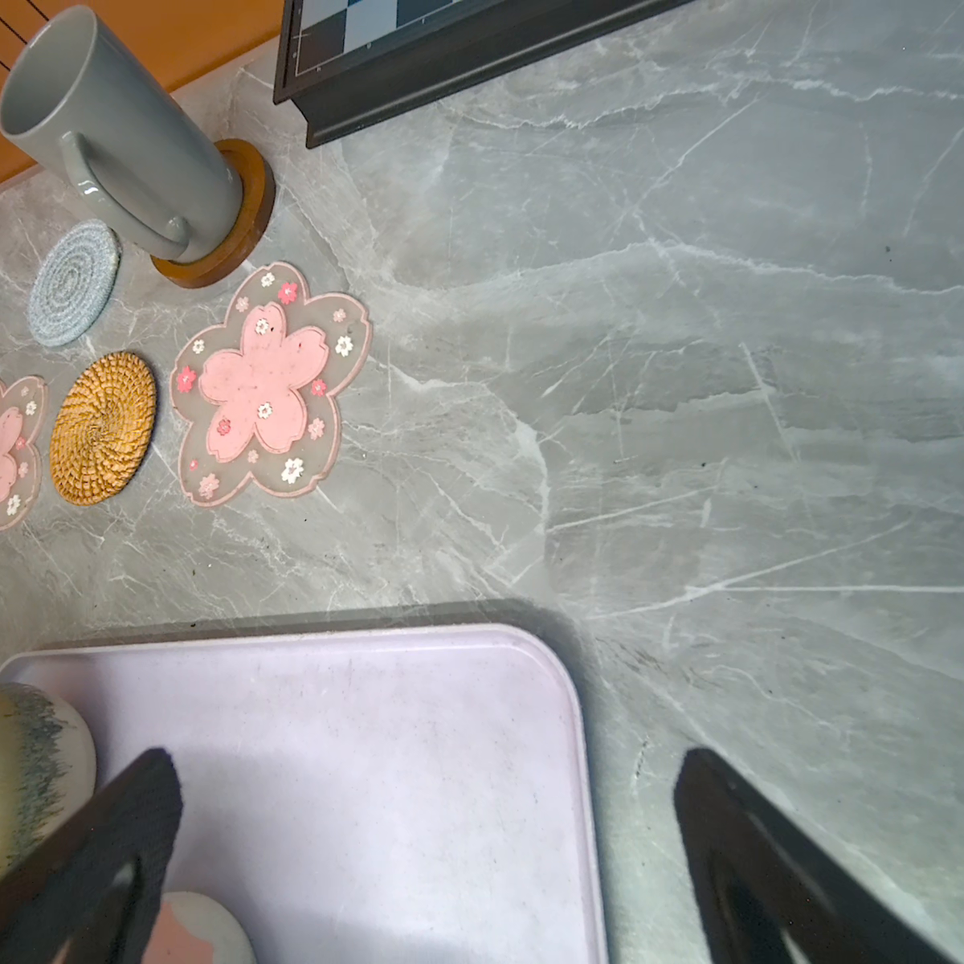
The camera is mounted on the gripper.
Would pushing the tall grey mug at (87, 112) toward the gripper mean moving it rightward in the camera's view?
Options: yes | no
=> yes
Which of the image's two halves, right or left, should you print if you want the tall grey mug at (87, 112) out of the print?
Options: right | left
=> right
